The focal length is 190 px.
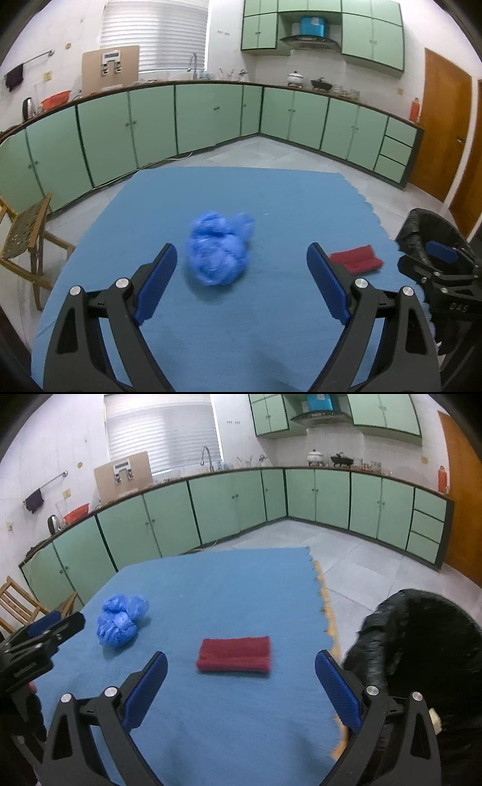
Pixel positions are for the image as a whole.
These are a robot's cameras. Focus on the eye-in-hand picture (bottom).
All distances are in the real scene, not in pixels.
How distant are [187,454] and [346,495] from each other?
1.914 m

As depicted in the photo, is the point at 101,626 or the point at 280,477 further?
the point at 280,477

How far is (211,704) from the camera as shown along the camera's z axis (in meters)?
0.164

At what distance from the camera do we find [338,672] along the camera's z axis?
0.264 feet

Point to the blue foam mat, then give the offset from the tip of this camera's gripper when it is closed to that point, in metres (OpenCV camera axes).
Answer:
(228, 592), offset (-0.023, -0.046, 0.180)

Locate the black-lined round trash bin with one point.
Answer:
(427, 643)

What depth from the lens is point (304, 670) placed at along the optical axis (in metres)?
0.178

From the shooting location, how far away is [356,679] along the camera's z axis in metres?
0.072

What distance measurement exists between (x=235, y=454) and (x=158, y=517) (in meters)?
1.573

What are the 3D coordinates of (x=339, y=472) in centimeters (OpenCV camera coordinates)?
(106.8, -138.9, 147.4)

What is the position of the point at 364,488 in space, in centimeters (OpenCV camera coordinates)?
(128.1, -115.0, 134.8)

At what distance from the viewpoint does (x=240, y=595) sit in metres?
0.298

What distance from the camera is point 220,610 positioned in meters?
0.276

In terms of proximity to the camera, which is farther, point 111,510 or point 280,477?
point 280,477

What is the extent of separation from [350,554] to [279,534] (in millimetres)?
825

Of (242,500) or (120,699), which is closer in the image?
(120,699)

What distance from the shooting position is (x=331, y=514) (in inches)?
73.79

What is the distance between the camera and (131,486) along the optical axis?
125.0 cm

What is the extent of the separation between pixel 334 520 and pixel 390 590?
1.265m
